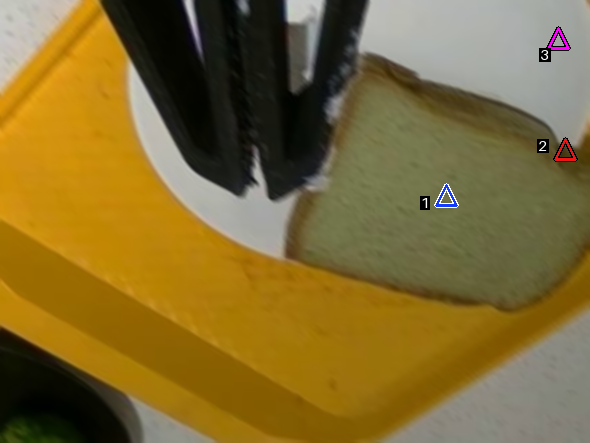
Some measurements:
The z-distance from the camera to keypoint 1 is 41.5 centimeters.
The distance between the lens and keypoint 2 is 40.2 centimeters.
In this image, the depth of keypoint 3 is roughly 37.4 centimeters.
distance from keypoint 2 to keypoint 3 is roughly 5.4 centimeters
